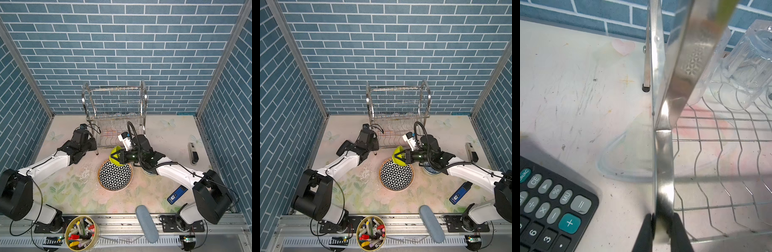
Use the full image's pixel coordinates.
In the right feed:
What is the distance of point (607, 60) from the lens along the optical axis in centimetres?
32.6

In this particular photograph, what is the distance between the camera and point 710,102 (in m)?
0.294

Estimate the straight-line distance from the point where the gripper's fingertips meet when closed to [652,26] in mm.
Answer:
132

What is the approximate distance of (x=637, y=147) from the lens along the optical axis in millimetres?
244

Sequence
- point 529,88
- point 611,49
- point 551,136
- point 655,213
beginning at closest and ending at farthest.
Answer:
point 655,213 < point 551,136 < point 529,88 < point 611,49

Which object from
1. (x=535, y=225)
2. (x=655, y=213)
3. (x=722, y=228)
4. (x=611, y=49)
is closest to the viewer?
(x=655, y=213)

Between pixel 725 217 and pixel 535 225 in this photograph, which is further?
pixel 725 217

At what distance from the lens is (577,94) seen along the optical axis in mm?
282

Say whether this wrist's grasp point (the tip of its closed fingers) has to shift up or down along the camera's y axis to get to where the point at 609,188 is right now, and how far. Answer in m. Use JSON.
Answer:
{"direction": "down", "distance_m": 0.030}

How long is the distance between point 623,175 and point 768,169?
0.267 meters

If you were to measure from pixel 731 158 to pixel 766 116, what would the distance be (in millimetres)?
141

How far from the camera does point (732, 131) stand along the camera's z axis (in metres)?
0.266

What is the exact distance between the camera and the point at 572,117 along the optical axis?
26.0 centimetres

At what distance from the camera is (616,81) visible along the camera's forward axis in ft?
0.990

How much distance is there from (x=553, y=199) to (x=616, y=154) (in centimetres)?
9.4

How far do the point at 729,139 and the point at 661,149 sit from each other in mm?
237

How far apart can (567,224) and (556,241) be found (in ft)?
0.063

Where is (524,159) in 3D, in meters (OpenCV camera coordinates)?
(-0.155, 0.041, 0.198)

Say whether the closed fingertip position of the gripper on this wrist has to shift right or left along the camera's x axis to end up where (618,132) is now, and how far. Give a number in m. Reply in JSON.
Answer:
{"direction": "left", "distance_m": 0.056}

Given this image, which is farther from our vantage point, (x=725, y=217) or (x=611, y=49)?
(x=611, y=49)

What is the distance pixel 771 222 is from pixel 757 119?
185 millimetres

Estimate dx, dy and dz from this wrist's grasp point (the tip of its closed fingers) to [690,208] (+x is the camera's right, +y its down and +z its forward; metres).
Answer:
(0.060, 0.062, 0.115)

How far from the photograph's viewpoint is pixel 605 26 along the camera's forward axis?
38.0cm

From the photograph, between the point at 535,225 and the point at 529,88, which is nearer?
the point at 535,225

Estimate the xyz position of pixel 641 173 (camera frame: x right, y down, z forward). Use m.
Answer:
(-0.006, 0.073, 0.225)

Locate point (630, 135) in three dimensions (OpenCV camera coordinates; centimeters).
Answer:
(-2.6, 1.7, 25.2)

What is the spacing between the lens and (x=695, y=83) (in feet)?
0.198
